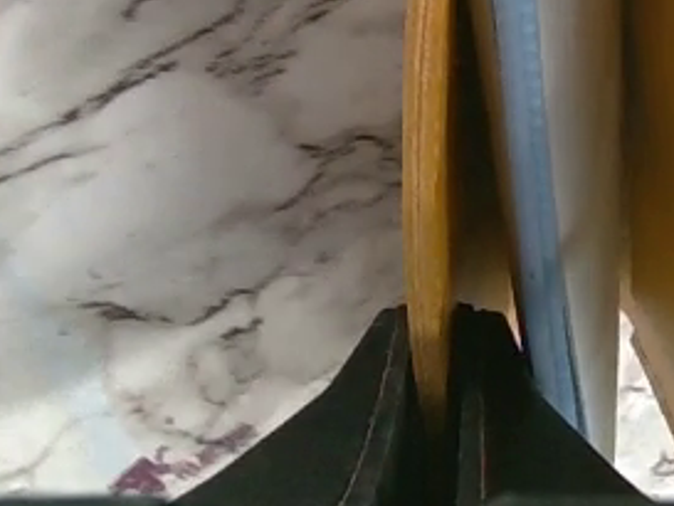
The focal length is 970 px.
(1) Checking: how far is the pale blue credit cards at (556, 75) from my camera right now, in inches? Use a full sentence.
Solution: As far as I can tell, the pale blue credit cards at (556, 75) are 4.0 in from the camera.
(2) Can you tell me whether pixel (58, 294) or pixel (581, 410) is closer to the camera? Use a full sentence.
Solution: The nearer to the camera, of pixel (58, 294) and pixel (581, 410), is pixel (581, 410).
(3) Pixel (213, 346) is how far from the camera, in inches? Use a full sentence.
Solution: As far as I can tell, pixel (213, 346) is 6.5 in from the camera.
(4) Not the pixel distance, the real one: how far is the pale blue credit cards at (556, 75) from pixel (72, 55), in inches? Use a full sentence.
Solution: The Euclidean distance from the pale blue credit cards at (556, 75) to pixel (72, 55) measures 2.6 in.
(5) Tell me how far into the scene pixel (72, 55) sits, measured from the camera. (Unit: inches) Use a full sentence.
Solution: Measured from the camera, pixel (72, 55) is 5.2 in away.
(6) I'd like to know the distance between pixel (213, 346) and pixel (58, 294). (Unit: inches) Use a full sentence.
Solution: Going straight from pixel (213, 346) to pixel (58, 294) covers 1.1 in.
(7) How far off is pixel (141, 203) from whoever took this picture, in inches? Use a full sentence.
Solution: Pixel (141, 203) has a depth from the camera of 5.8 in.
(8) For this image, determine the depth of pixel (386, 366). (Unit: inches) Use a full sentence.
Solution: The image puts pixel (386, 366) at a depth of 4.5 in.
